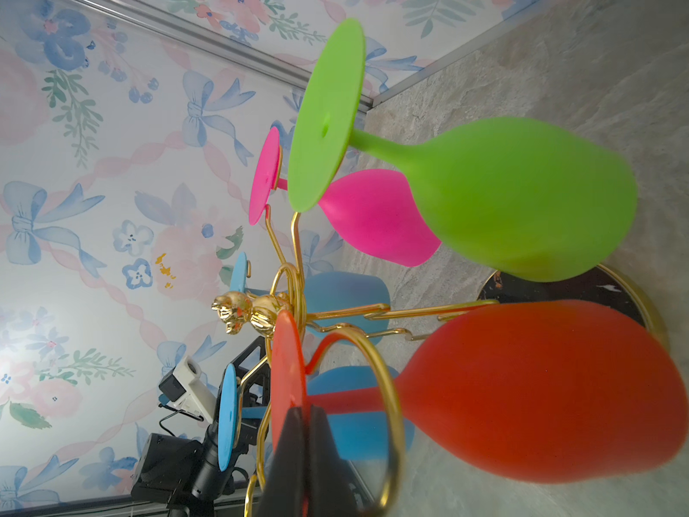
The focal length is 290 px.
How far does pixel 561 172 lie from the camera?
15.2 cm

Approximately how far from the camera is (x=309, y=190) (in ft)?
0.41

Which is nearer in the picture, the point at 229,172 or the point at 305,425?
the point at 305,425

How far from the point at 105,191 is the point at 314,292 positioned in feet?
1.69

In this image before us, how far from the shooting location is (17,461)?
1.688ft

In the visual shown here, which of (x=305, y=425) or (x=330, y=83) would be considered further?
(x=330, y=83)

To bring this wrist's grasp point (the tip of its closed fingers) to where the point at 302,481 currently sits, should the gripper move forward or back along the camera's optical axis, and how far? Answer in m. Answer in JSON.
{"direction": "back", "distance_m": 0.028}

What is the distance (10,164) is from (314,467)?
73.1cm

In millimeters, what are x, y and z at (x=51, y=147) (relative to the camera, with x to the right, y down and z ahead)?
(-547, -195, 469)

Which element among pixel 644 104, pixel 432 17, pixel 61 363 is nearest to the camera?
pixel 644 104

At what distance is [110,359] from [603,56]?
885 millimetres

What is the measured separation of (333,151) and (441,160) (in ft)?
0.21

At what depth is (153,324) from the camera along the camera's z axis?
59.2 centimetres

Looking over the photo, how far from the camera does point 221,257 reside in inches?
25.48

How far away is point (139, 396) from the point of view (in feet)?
1.98

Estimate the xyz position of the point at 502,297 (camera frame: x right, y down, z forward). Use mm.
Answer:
(175, 42, 356)

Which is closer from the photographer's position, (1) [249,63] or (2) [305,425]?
(2) [305,425]

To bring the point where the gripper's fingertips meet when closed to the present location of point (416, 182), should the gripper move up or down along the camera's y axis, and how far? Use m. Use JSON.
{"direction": "up", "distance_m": 0.087}

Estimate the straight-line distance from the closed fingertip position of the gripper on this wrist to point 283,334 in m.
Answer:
0.03

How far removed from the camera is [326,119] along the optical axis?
121 millimetres

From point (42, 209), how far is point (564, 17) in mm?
834

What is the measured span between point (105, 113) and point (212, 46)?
0.25 m

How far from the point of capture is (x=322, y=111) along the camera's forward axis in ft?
0.42

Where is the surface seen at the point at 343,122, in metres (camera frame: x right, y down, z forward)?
(-0.001, -0.046, 0.106)

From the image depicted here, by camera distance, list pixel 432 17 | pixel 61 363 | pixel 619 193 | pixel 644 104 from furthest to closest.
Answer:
pixel 61 363, pixel 432 17, pixel 644 104, pixel 619 193

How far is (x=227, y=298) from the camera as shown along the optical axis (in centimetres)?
16.6

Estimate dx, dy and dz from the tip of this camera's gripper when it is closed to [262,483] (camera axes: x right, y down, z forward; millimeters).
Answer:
(-51, 116, 128)
